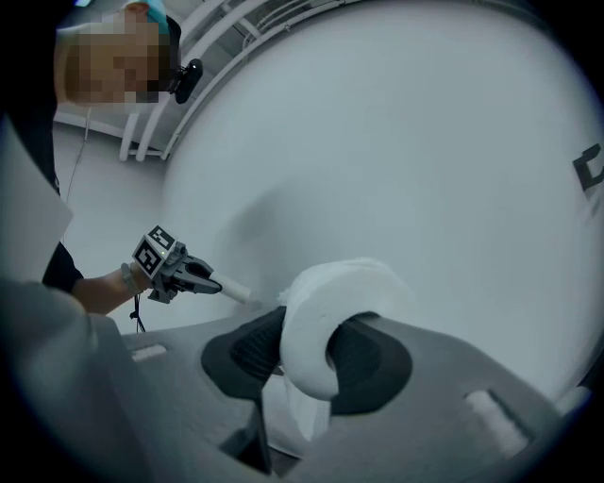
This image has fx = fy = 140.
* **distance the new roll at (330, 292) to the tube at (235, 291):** 30 centimetres
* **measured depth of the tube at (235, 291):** 30 centimetres
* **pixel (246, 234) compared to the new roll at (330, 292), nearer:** the new roll at (330, 292)
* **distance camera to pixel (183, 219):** 64 centimetres
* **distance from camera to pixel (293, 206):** 33 centimetres
